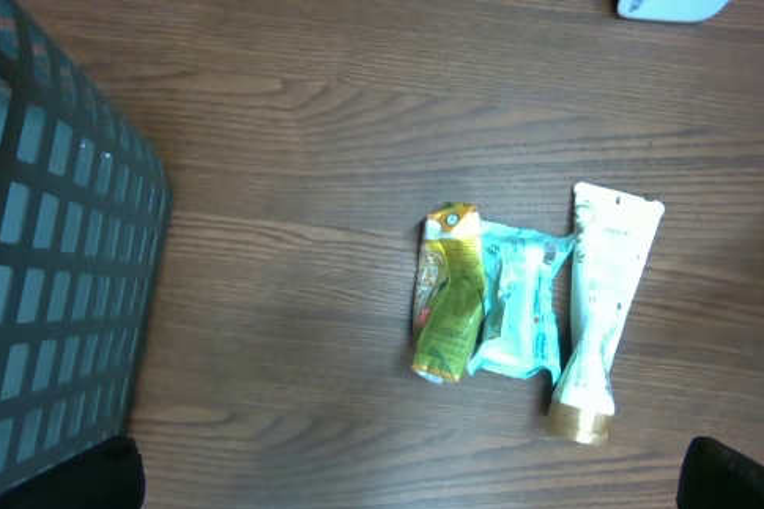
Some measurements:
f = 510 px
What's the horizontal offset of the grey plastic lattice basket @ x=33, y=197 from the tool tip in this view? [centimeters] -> Just about 16.6 cm left.
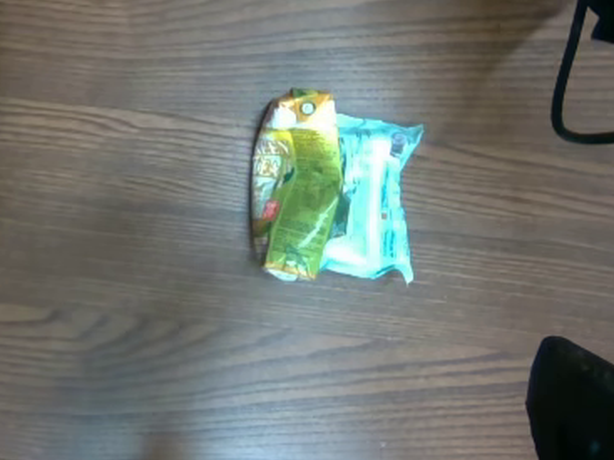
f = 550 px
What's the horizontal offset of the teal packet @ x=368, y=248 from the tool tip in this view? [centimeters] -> Just about 9.9 cm right.
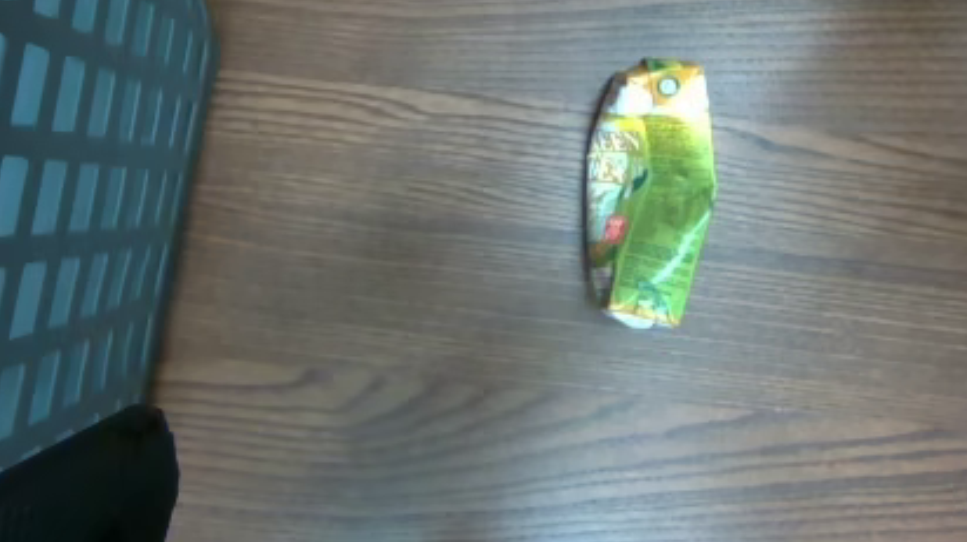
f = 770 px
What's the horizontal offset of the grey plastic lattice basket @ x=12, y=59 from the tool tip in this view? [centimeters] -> Just about 16.8 cm left.
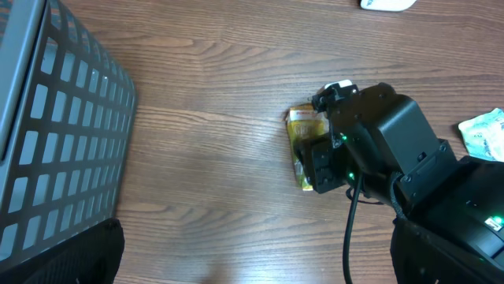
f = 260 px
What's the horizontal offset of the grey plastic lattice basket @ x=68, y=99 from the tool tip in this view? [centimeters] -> Just about 16.7 cm left.
